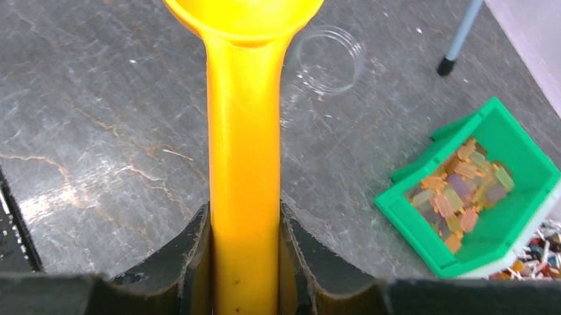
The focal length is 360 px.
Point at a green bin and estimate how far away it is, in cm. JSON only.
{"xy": [490, 124], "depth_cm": 41.9}
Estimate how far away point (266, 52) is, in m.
0.105
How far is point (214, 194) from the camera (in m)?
0.112
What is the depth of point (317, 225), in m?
0.401
